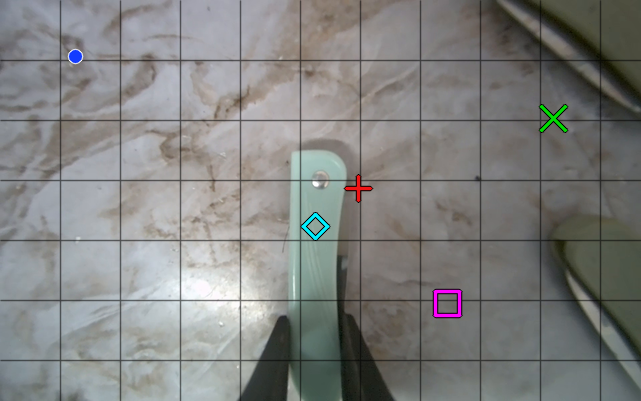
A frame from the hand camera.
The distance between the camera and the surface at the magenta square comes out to 3.7 inches.
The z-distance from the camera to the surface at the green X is 3.4 inches.
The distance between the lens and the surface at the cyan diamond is 3.5 inches.
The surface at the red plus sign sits 3.7 inches from the camera.
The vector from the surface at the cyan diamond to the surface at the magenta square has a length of 2.5 inches.
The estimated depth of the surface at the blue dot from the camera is 3.9 inches.
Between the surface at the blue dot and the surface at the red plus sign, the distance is 5.3 inches.
